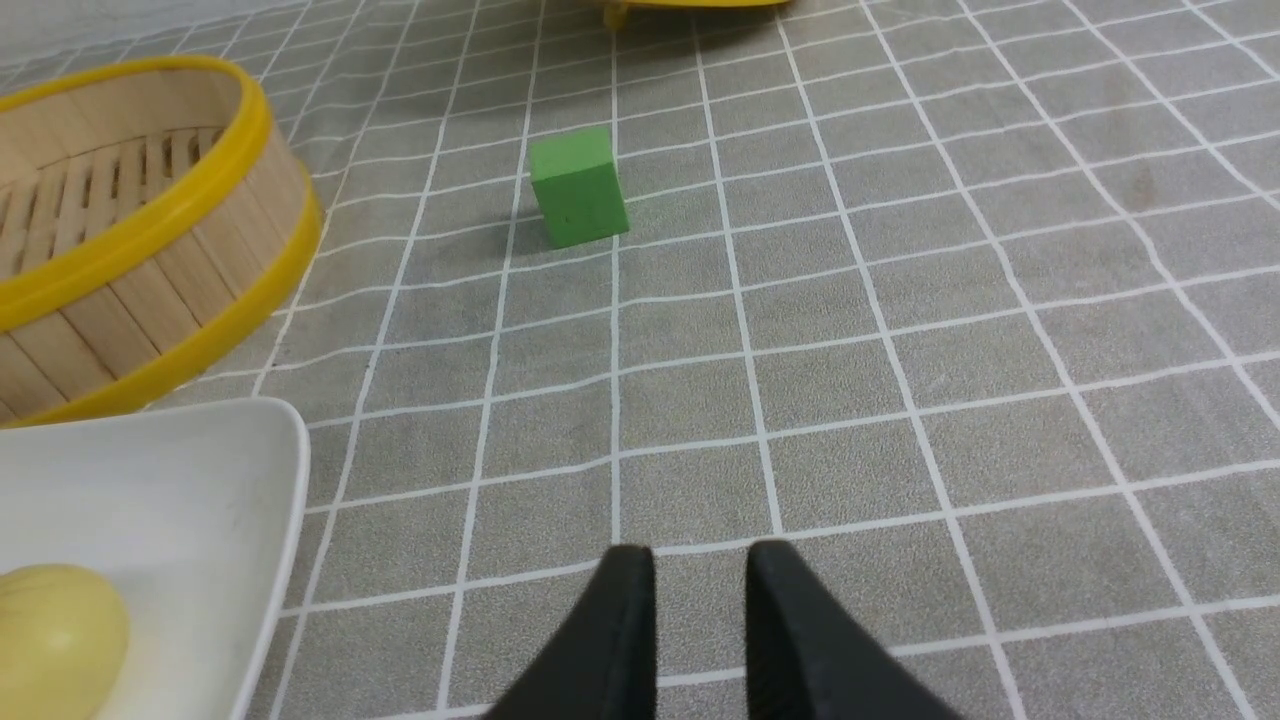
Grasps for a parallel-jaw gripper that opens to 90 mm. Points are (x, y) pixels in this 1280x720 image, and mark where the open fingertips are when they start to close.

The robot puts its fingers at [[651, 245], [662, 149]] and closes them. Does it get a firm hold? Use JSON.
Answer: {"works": false, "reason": "slips"}

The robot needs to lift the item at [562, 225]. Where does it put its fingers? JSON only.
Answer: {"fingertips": [[523, 219], [646, 191]]}

